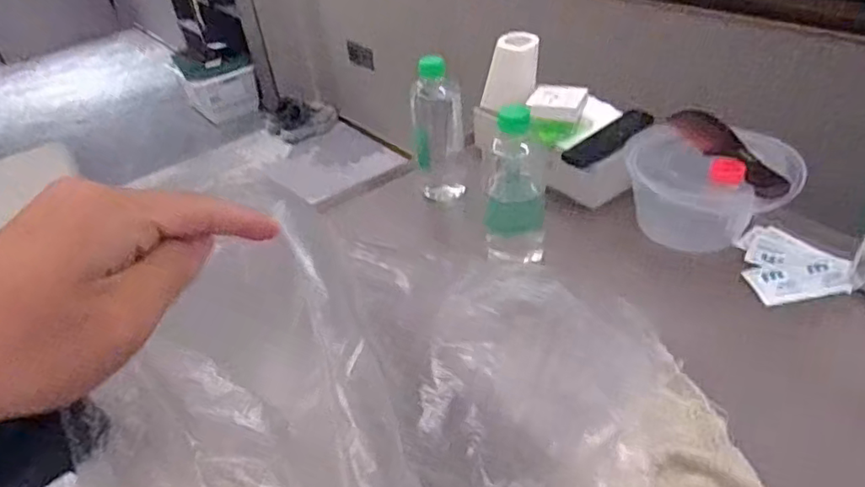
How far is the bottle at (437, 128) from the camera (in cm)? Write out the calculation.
Edge pixels: (431, 54), (444, 202)
Real span ≈ 19.8 cm
Apparent span = √((444 − 431)² + (202 − 54)²) = 149 px
Focal length ≈ 580 px
Depth = focal length × real span / apparent span = 580 × 19.8 / 149 = 77.1 cm
